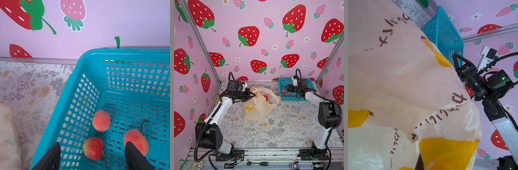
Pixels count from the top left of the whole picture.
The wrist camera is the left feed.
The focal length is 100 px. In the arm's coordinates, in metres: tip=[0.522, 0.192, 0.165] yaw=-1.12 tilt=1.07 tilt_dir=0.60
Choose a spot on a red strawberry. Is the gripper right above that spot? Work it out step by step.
Red strawberry: at (93, 148)
Going straight down, the gripper lands at: (110, 155)
Gap right in the image: about -0.026 m
Gap up in the image: about 0.010 m
Image right, in the arm's axes = (cos(yaw), sin(yaw)) = (cos(-1.12), sin(-1.12)) = (0.436, -0.900)
Image up, in the arm's axes = (-sin(yaw), cos(yaw)) = (0.900, 0.436)
Move = gap right * image right + gap up * image up = -0.026 * (0.436, -0.900) + 0.010 * (0.900, 0.436) = (-0.002, 0.028) m
Target = tip + move = (0.522, 0.192) + (-0.002, 0.028) = (0.520, 0.220) m
Distance to move = sqrt((-0.002)^2 + 0.028^2) = 0.028 m
Lined up (within 0.02 m)? 0.028 >= 0.02, so no
